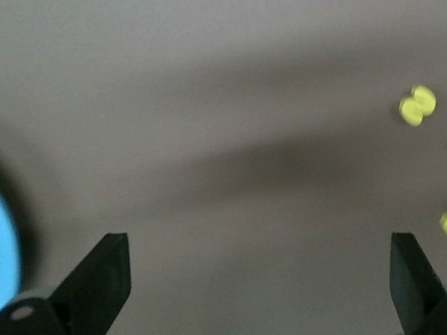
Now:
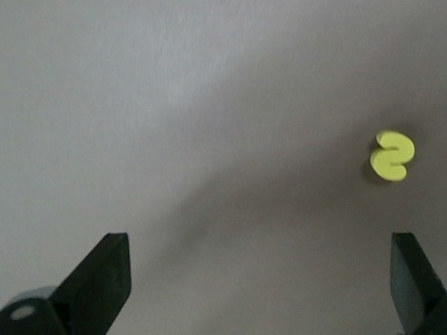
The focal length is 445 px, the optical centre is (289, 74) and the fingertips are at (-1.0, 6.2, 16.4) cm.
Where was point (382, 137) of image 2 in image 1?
[416, 88]
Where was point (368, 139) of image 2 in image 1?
[404, 87]
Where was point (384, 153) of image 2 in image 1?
[411, 102]
